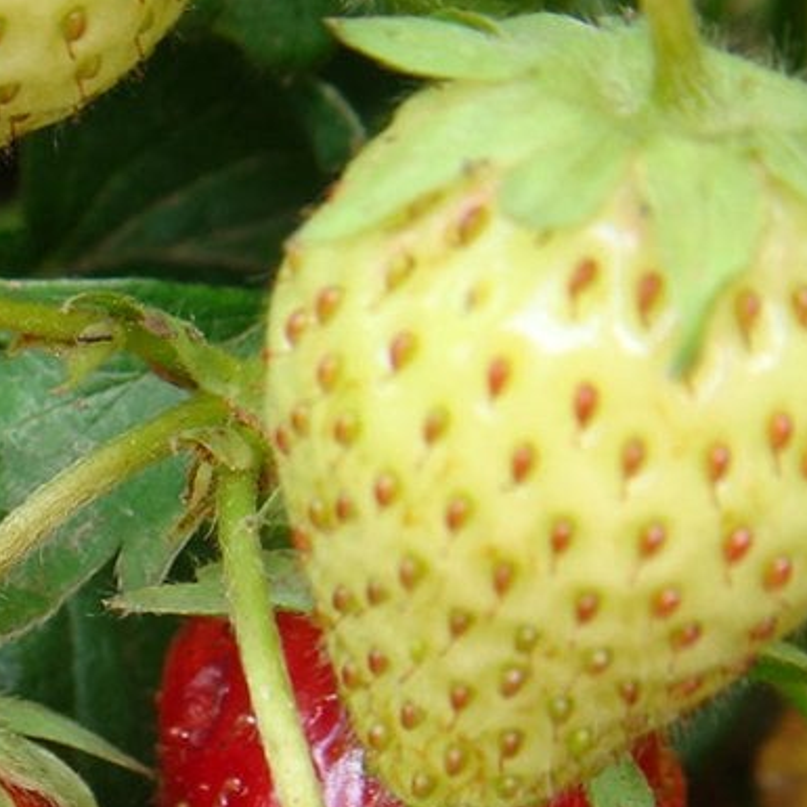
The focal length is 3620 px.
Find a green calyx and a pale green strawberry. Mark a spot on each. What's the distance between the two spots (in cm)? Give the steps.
Green calyx: pixel (644, 141), depth ~ 12.7 cm
Pale green strawberry: pixel (594, 395), depth ~ 12.6 cm
Offset across the image ~ 0.9 cm
Depth offset = 12.7 - 12.6 = 0.1 cm
Total distance = sqrt(offset across the image**2 + depth offset**2) = sqrt(0.9**2 + 0.1**2) = 0.9 cm
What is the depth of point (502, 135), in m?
0.13
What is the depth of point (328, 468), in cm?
13.1
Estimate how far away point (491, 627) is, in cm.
13.1
